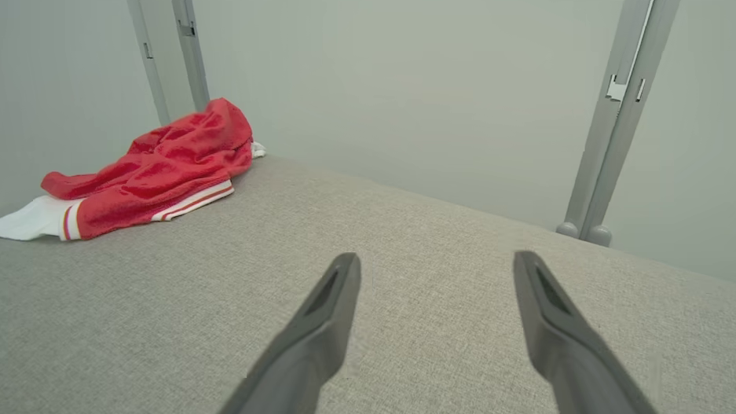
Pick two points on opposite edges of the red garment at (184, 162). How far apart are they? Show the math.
Actual span ≈ 23.6 cm
Edge pixels: (63, 217), (251, 133)
Span in the image = √((251 - 63)² + (217 - 133)²) = 206 px
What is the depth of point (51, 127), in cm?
72.1
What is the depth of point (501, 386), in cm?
23.3
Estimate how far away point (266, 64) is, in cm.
86.1
